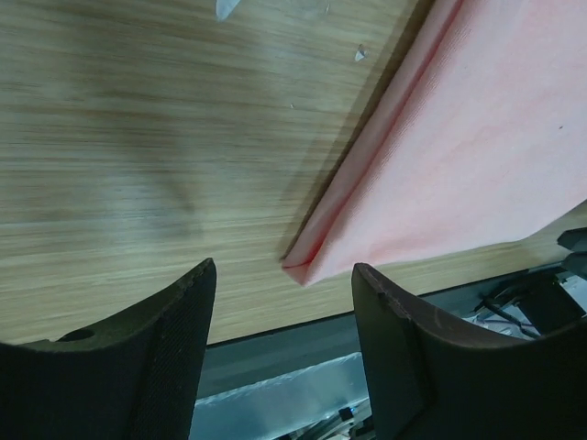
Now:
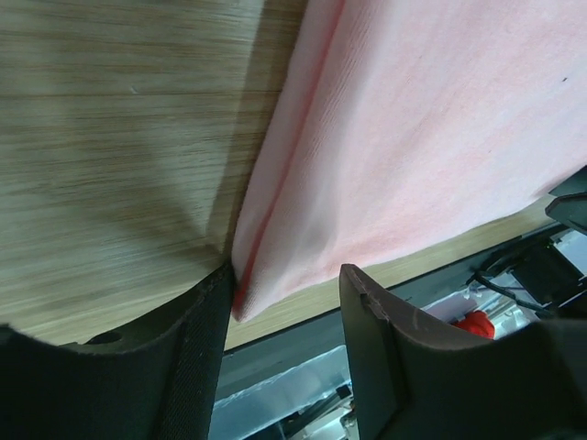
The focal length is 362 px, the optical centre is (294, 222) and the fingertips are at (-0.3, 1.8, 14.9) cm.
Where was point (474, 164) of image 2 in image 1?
[491, 186]
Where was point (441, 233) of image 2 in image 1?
[460, 242]
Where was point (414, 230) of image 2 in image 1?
[438, 235]
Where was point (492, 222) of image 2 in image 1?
[502, 245]
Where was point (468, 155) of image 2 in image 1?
[486, 177]
